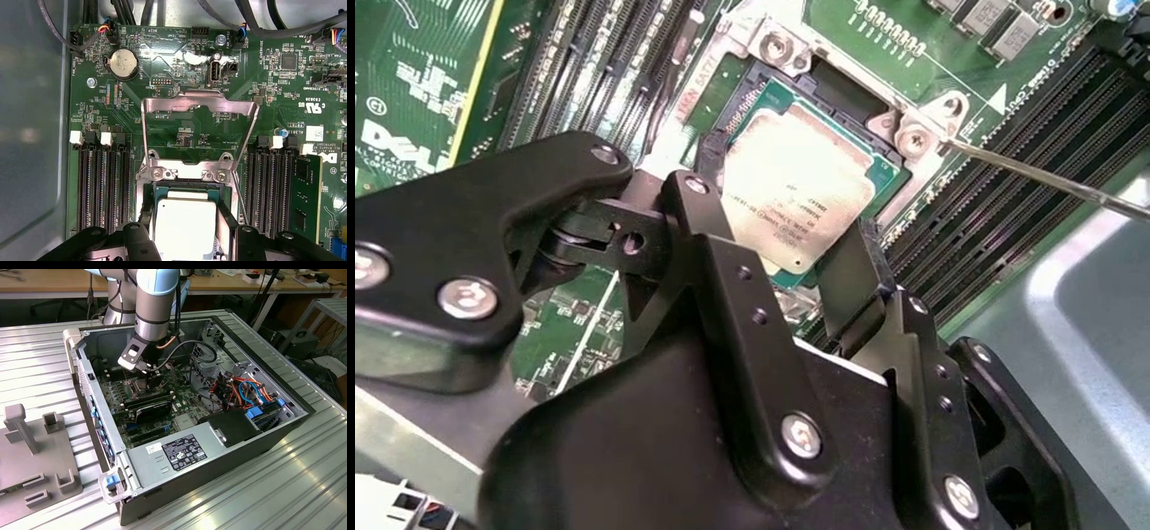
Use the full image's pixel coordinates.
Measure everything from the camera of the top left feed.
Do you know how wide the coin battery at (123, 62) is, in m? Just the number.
0.022
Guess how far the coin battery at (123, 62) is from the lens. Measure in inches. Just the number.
6.0
